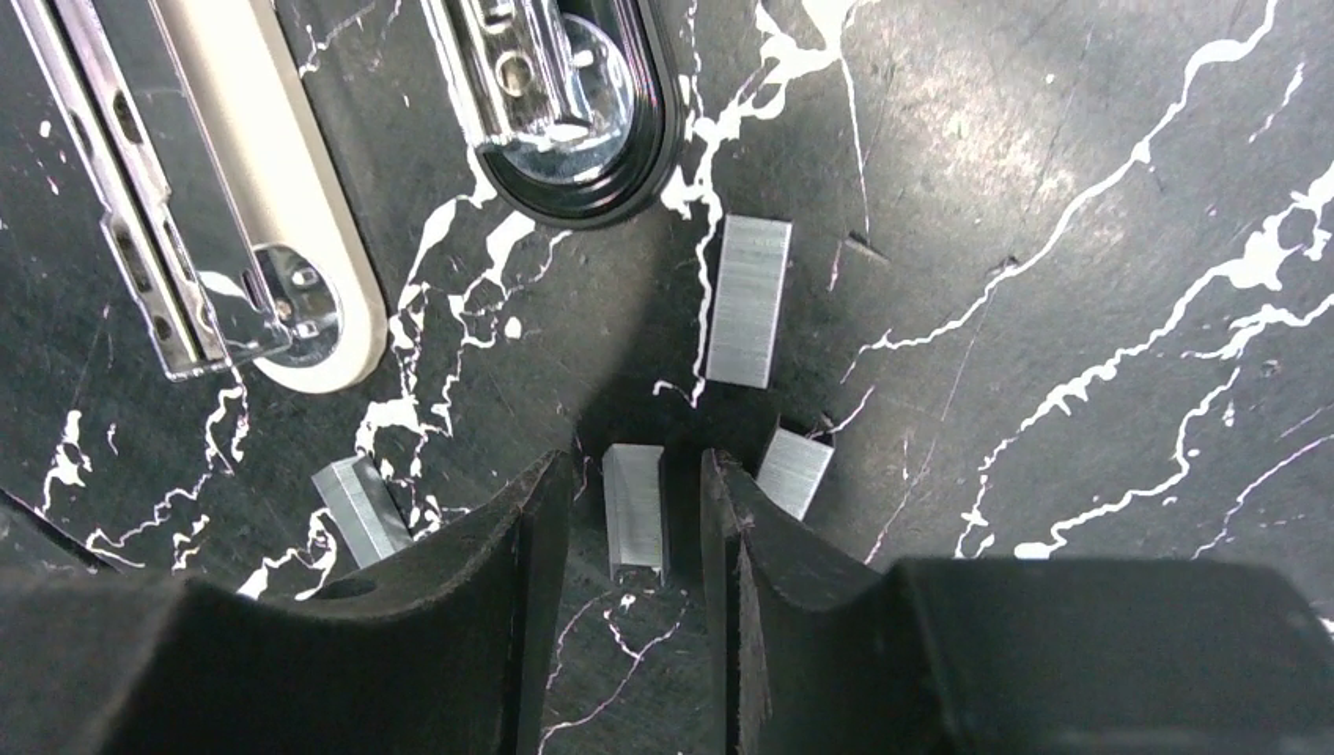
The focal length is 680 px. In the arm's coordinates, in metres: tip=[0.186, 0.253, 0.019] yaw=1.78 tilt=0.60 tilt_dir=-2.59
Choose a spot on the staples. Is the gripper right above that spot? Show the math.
Staples: at (636, 516)
Spot straight below the gripper: (640, 452)
Offset right in the image ≈ -0.002 m
Offset up in the image ≈ -0.017 m
Image right, in the arm's axes = (cos(yaw), sin(yaw)) = (cos(1.78), sin(1.78)) = (-0.208, 0.978)
Image up, in the arm's axes = (-sin(yaw), cos(yaw)) = (-0.978, -0.208)
Move = offset right * image right + offset up * image up = -0.002 * (-0.208, 0.978) + (-0.017) * (-0.978, -0.208) = (0.017, 0.002) m
New position = tip + move = (0.186, 0.253) + (0.017, 0.002) = (0.203, 0.255) m
Distance to move = sqrt(0.017^2 + 0.002^2) = 0.017 m
Lined up (within 0.02 m)? 0.017 < 0.02, so yes
